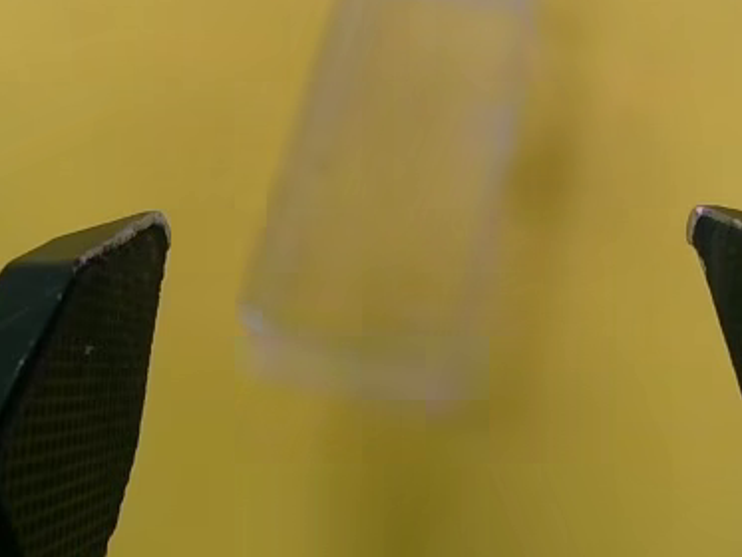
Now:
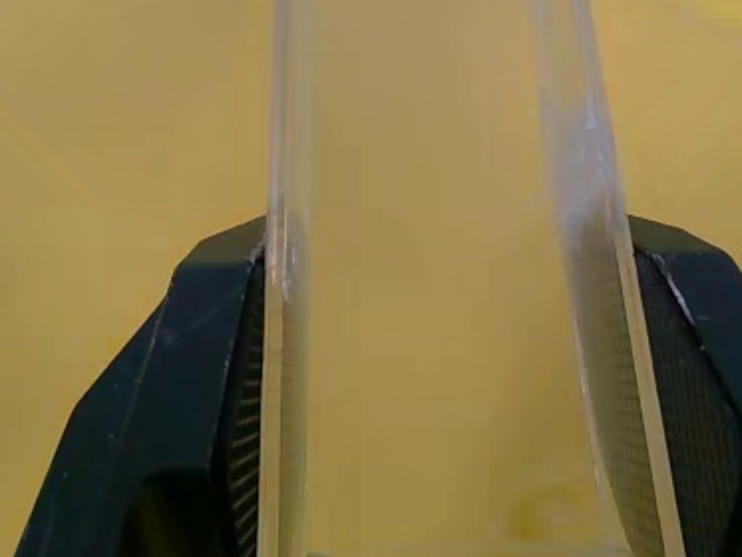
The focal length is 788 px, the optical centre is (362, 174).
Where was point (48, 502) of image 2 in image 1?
on the gripper
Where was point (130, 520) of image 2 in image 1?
on the gripper
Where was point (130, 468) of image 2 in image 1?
on the gripper
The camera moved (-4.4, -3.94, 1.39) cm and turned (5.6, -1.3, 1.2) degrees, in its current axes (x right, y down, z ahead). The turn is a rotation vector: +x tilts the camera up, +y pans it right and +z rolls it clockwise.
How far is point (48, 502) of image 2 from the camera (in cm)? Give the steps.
Same point in image 1: it moves with the camera, so can't triangulate
Depth ~ 5.8 cm
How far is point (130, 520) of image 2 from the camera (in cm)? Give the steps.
Same point in image 1: it moves with the camera, so can't triangulate
Depth ~ 5.7 cm
